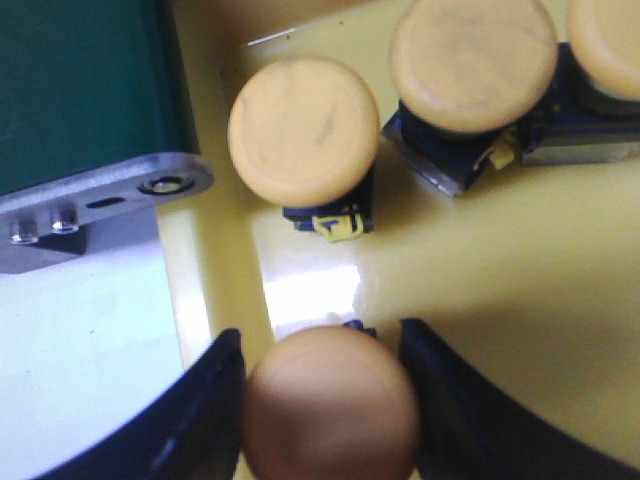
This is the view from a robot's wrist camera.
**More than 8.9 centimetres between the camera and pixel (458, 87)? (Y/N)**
Y.

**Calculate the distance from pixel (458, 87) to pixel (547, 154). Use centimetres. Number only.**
6.9

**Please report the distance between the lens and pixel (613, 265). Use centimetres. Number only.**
17.4

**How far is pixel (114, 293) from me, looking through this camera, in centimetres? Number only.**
20.8

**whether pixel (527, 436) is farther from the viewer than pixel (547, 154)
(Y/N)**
N.

